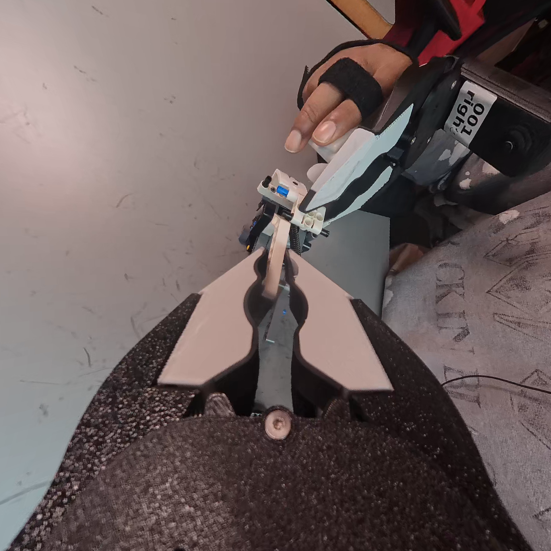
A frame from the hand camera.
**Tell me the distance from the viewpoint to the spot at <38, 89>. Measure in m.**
0.184 meters

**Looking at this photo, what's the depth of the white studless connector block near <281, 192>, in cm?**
16.2 centimeters

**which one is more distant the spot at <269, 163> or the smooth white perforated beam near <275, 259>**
the spot at <269, 163>

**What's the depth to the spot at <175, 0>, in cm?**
26.0 centimeters

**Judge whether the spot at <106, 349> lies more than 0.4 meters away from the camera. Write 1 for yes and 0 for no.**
0

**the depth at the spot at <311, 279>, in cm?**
10.6 centimeters

